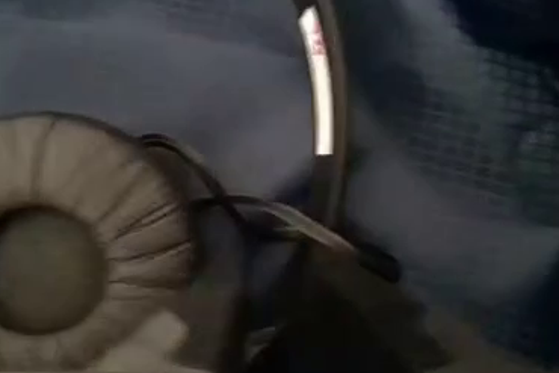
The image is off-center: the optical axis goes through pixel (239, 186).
Tell me the x, y and z of the white label as seen from the camera, in cm, with x right, y down, z forward.
=> (1.9, -3.9, 12.1)
hey, could you tell me where the ear cup is compared to the gripper's fingertips? i'd like x, y, z in cm, with the camera's axes being x right, y down, z forward.
=> (-5.4, -0.5, -0.3)
